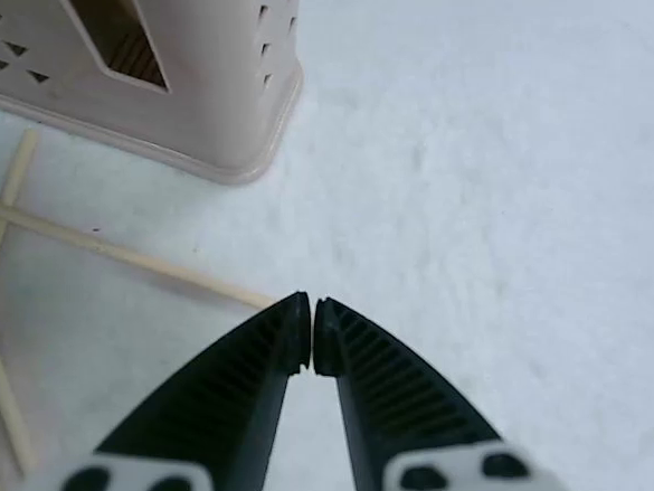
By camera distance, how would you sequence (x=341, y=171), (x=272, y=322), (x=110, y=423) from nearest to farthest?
(x=272, y=322)
(x=110, y=423)
(x=341, y=171)

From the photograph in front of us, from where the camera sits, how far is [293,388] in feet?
0.63

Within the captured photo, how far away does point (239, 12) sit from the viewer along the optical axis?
13.5cm

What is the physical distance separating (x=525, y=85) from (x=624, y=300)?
107 millimetres

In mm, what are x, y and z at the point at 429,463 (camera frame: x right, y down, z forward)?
(16, 33, 77)

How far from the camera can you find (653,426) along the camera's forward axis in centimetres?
19.1

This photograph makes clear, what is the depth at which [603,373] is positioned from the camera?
0.20 meters

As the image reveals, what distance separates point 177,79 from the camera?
156mm

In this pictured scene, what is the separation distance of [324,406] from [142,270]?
3.52 inches

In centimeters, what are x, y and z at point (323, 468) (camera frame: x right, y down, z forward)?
(-0.1, 8.1, 18.4)

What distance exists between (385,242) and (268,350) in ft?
0.35

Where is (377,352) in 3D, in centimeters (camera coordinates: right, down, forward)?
(1.1, 2.4, 11.1)

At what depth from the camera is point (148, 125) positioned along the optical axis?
0.20 m

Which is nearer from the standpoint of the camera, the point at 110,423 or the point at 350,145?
the point at 110,423

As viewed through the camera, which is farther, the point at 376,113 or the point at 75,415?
the point at 376,113

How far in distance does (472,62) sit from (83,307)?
201 mm

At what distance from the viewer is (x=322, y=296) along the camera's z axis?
0.20 metres

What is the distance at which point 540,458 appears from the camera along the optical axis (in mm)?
186

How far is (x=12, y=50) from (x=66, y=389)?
0.12 m

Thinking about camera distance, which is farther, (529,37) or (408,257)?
(529,37)

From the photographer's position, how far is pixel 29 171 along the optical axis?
215 millimetres

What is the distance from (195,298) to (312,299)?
0.151 ft

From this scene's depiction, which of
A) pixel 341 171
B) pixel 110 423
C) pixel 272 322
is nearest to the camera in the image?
pixel 272 322
